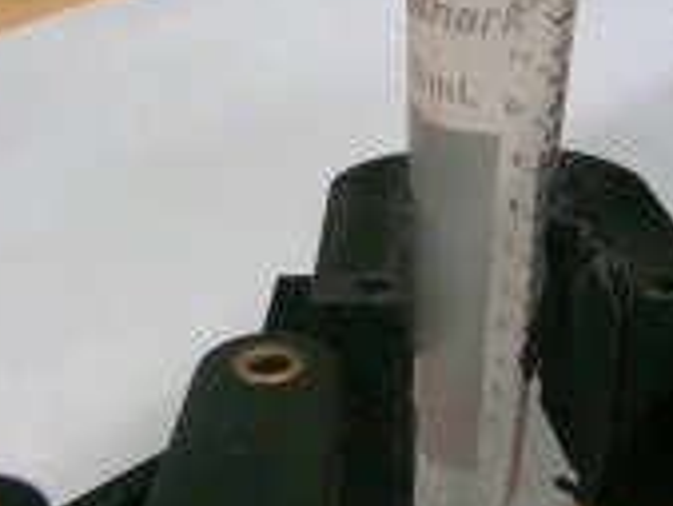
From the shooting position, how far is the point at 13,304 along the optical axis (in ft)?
0.910

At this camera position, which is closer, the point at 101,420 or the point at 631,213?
the point at 631,213

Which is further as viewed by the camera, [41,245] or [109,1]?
[109,1]

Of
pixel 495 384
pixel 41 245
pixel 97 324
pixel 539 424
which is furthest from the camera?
pixel 41 245

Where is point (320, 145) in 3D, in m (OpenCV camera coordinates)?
(-0.006, -0.042, 0.333)

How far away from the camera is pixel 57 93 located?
14.12 inches

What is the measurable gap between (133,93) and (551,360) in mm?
299

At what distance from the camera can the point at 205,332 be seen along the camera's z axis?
0.268 meters

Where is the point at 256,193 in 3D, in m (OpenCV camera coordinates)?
(-0.028, -0.022, 0.313)

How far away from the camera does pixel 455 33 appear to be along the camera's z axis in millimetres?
68

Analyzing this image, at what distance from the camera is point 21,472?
23.5 centimetres

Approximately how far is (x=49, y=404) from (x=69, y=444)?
15 mm

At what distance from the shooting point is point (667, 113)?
348 millimetres

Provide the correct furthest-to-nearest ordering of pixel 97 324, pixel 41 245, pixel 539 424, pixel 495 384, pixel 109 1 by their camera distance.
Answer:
pixel 109 1, pixel 41 245, pixel 97 324, pixel 539 424, pixel 495 384

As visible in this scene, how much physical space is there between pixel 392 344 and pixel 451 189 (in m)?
0.016

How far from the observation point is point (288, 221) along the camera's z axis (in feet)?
0.993

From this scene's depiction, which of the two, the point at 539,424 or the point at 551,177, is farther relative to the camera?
the point at 539,424

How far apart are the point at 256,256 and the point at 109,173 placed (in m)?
0.072

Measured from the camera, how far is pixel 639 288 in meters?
0.066

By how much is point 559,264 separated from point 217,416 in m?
0.037

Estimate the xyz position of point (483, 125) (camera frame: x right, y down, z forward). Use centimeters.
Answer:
(1.3, -1.1, 7.2)

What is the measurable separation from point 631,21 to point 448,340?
1.176ft

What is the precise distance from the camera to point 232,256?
291mm
